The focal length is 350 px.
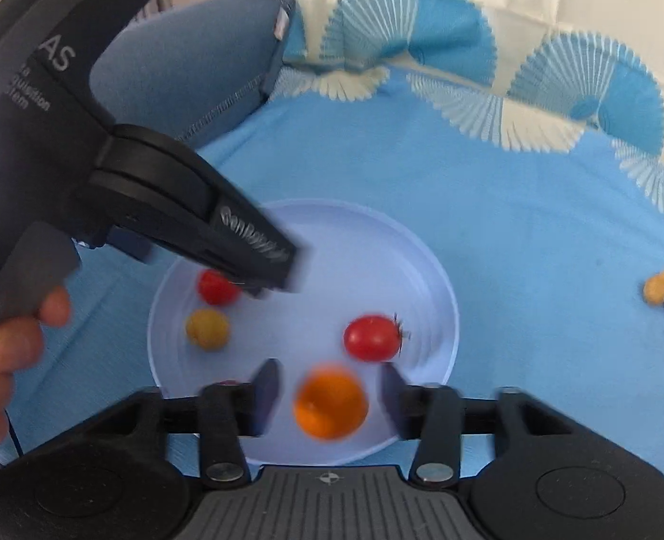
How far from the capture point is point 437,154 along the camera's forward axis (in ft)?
1.167

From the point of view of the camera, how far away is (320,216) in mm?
273

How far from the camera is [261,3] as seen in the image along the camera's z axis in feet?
1.382

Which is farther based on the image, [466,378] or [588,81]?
[588,81]

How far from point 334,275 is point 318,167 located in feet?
0.460

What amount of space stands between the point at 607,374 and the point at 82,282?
405 millimetres

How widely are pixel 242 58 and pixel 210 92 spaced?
0.079 m

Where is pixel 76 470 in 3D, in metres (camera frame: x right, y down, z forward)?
(-0.048, 0.037, 0.046)

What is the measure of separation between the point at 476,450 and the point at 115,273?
0.282 m

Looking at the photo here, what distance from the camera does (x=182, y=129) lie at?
34.4cm

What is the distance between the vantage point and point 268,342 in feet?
0.719

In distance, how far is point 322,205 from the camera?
0.273 m

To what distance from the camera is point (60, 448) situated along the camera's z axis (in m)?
0.051

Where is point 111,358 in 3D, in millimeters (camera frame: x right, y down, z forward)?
(-152, 60, 207)

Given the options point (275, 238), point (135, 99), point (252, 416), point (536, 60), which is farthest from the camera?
point (536, 60)

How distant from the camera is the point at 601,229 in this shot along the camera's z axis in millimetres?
285

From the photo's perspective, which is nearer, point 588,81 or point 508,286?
point 508,286

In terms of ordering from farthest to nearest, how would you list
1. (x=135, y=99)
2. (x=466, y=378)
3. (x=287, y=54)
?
(x=287, y=54) → (x=135, y=99) → (x=466, y=378)

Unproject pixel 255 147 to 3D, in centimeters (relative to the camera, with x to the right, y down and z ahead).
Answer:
(-8.2, -13.1, 36.1)

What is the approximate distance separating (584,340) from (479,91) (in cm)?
37.0

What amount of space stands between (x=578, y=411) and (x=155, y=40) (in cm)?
51.4

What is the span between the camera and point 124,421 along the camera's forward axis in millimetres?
72

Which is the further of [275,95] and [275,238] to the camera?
[275,95]
